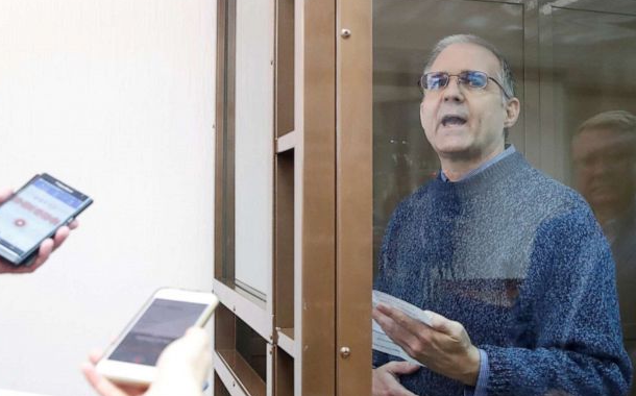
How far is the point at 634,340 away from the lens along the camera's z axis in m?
0.95

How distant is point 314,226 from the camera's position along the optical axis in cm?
90

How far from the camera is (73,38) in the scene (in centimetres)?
165

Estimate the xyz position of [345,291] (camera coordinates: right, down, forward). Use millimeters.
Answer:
(35, 117, 895)

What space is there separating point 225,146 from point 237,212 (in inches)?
8.4

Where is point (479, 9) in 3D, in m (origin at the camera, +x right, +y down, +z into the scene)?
(0.20, -0.24, 0.92)

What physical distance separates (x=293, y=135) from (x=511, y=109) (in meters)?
0.28

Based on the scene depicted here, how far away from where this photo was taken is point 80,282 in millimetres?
1635

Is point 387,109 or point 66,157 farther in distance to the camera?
point 66,157

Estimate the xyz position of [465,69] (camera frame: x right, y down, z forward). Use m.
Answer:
(0.19, -0.16, 0.91)

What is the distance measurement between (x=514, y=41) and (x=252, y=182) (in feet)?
1.88

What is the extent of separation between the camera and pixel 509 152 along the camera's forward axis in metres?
0.90

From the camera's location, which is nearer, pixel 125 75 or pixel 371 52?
pixel 371 52

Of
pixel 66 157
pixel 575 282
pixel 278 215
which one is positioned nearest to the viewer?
pixel 575 282

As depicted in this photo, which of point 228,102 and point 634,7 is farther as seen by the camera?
point 228,102

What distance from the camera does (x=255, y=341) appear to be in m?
1.35

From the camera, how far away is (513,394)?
89 centimetres

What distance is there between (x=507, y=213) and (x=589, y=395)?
0.86 ft

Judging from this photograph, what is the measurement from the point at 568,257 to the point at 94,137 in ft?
3.72

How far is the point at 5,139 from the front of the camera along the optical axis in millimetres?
1598

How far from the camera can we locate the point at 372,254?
91 centimetres

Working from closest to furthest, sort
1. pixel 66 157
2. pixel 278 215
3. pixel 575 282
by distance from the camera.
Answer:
pixel 575 282
pixel 278 215
pixel 66 157

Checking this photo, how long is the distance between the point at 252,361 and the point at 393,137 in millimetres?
670
